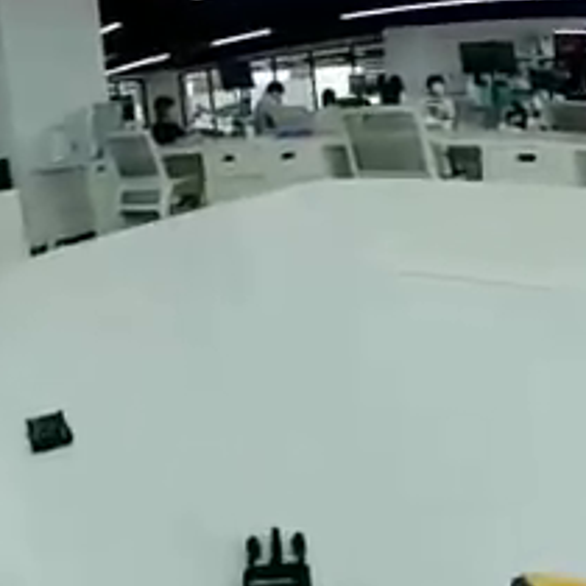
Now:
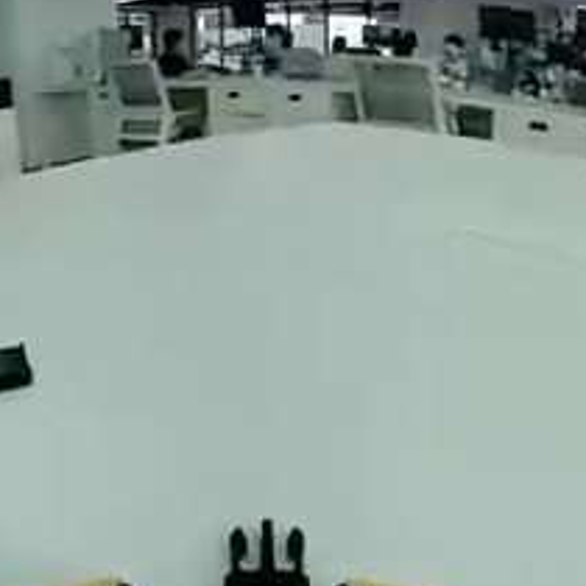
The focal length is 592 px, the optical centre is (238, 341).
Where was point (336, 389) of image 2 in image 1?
[334, 422]
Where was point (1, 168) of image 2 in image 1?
[10, 250]
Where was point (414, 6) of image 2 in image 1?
[397, 51]
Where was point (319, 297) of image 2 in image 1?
[317, 346]
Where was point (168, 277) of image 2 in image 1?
[182, 341]
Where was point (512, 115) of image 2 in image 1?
[500, 150]
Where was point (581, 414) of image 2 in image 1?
[550, 420]
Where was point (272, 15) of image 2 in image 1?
[258, 73]
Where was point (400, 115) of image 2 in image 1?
[392, 164]
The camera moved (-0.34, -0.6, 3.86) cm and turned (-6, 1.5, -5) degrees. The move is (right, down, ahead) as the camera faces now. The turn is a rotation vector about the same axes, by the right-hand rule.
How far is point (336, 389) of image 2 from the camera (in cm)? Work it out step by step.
Same point in image 1: (334, 422)
Lens distortion: small
With the camera's turn undone = (334, 422) rotated by (6, -1.5, 5) degrees = (313, 367)
Disparity in x = 313 − 336 = -23 px
Pixels from centre = 313 − 238 = 75 px
Depth = (focal length × move right − pixels from centre × move ahead) ÷ disparity = (592 × (-0.34) − 75 × 3.86) ÷ (-23) = (-201.28 − 289.5) ÷ (-23) = -490.78 ÷ (-23) = 21.3 cm
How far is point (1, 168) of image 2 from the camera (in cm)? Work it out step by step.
Same point in image 1: (10, 250)
Lens distortion: too large to triangulate
Depth ≈ 196.3 cm
